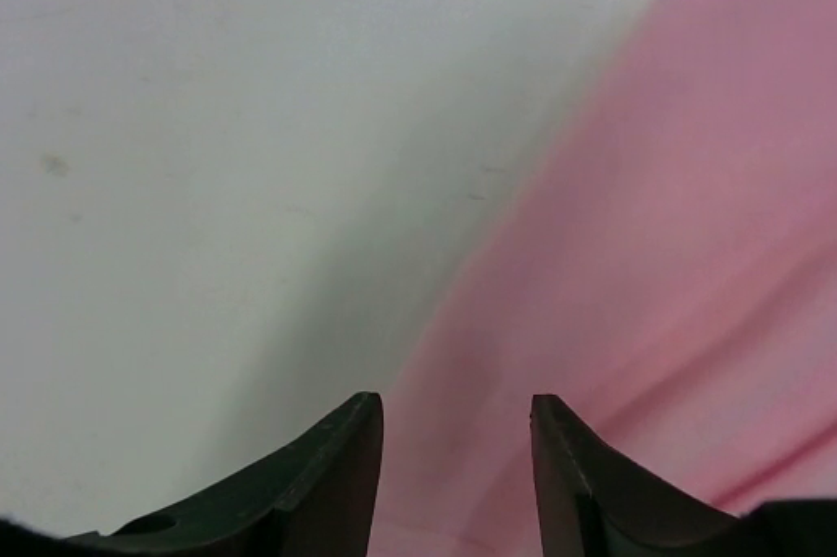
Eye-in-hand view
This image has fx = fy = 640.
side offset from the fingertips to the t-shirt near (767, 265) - 8.1 centimetres right
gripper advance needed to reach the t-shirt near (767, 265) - 3.6 centimetres
